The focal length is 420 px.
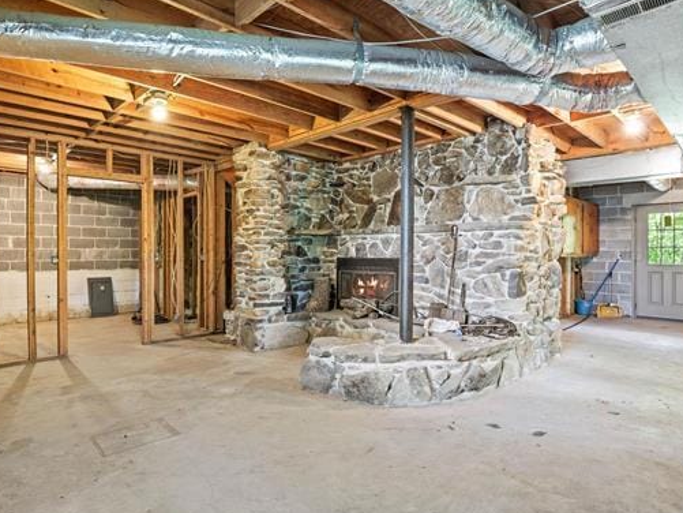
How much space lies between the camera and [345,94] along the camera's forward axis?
11.1 ft

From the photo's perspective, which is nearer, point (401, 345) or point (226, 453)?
point (226, 453)

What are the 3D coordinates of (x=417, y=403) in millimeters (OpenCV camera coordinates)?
(572, 1092, 3143)

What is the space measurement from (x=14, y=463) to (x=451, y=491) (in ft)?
7.67

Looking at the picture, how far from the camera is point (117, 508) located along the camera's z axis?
194 centimetres

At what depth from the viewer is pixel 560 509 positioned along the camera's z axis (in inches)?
73.5

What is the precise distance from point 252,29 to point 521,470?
9.41 feet

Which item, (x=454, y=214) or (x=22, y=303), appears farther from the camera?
(x=22, y=303)

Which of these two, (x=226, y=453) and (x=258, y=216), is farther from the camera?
(x=258, y=216)

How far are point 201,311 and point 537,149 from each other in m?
4.78

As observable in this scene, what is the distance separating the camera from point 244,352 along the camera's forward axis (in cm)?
480

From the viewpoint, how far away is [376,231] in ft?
16.9

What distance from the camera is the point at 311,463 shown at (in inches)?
90.4

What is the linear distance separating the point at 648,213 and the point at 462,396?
18.9 feet

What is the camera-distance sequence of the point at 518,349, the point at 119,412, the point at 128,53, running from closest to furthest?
1. the point at 128,53
2. the point at 119,412
3. the point at 518,349

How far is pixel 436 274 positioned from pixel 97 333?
15.3 feet

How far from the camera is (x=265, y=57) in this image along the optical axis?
223cm

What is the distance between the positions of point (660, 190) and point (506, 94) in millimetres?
5579

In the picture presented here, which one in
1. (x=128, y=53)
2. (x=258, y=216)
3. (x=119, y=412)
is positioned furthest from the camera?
(x=258, y=216)

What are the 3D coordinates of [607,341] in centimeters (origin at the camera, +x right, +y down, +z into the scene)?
(334, 107, 522)

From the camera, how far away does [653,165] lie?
4588 millimetres

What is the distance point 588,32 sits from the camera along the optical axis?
2051 millimetres

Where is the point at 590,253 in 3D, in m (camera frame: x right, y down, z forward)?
(4.28, -0.06, 7.12)
